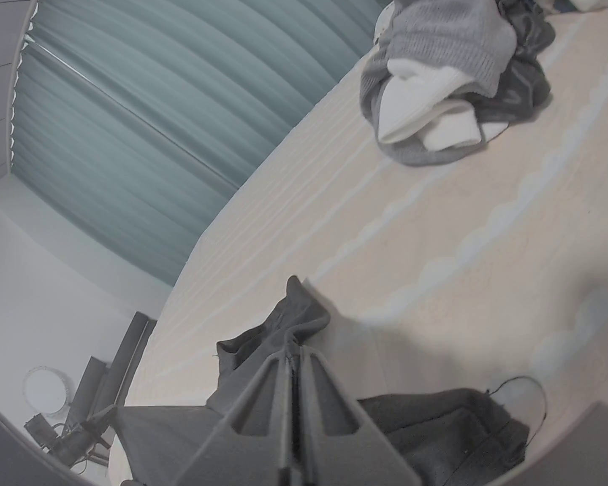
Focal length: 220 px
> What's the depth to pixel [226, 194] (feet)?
5.1 feet
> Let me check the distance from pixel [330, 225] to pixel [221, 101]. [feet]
4.3 feet
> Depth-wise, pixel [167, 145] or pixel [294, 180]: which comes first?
Pixel [294, 180]
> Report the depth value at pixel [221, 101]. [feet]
3.7 feet
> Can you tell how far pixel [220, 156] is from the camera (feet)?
4.5 feet
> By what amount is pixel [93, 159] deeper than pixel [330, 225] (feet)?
3.3 feet
